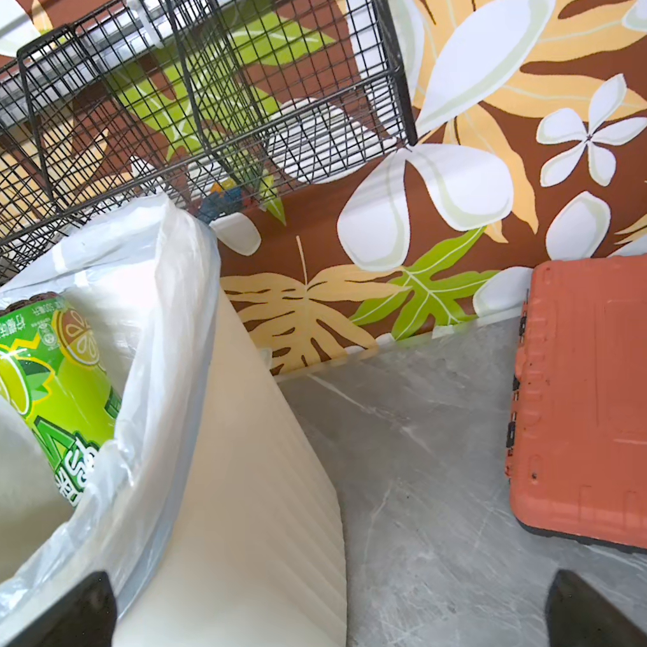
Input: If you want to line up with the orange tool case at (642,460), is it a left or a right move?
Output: right
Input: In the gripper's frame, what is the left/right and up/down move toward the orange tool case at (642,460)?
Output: right 226 millimeters; down 114 millimeters
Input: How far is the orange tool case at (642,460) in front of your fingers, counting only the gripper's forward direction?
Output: 181 millimeters
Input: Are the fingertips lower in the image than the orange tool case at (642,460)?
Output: yes
